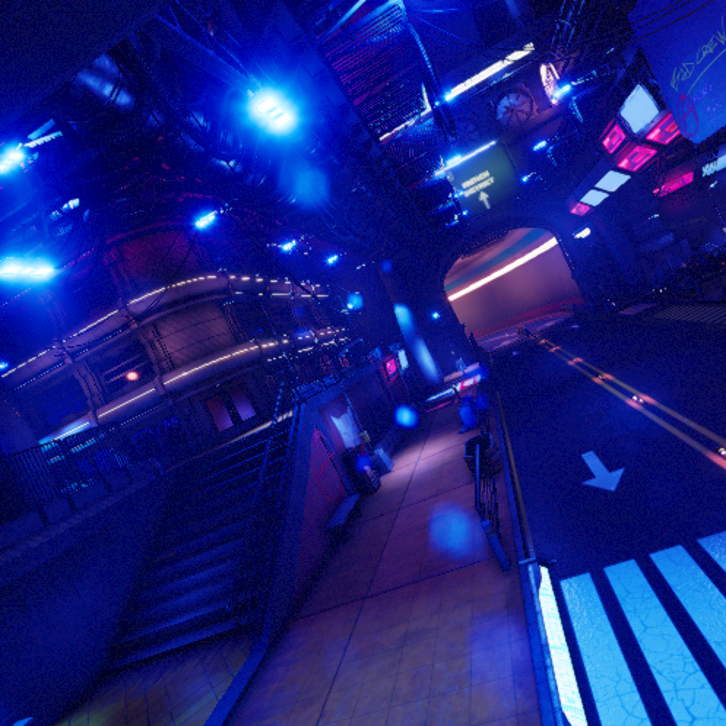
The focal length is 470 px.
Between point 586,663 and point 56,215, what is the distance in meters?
25.9

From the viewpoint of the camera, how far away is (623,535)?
30.9ft

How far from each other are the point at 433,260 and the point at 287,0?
38.3 meters

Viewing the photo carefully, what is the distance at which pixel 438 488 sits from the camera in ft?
53.9

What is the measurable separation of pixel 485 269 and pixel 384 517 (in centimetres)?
6006

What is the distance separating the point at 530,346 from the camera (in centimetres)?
4071

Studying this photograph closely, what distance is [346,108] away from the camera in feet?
43.8

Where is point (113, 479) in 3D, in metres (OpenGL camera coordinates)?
(-8.90, -4.16, -17.15)

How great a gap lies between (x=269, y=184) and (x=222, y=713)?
1185cm

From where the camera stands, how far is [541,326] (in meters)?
52.6

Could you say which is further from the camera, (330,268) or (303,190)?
(330,268)

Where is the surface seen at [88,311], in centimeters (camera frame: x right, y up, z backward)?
(-1601, 303, -2779)

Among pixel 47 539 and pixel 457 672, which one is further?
pixel 47 539

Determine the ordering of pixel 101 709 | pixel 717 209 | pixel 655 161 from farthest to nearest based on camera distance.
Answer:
pixel 717 209 → pixel 655 161 → pixel 101 709

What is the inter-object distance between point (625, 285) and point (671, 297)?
1116 cm

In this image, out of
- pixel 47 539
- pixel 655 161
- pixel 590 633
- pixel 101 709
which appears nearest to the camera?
pixel 590 633

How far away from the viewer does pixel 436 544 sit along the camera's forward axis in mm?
12473

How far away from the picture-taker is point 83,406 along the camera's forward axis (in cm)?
2870

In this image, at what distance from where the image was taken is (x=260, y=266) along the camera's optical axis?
3729 centimetres

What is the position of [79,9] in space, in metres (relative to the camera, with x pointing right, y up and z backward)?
(-1.22, 1.53, -2.02)

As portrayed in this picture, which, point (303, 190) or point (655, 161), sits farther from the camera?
point (655, 161)

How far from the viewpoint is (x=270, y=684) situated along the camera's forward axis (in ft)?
32.5

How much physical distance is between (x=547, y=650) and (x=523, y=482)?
7.18 metres
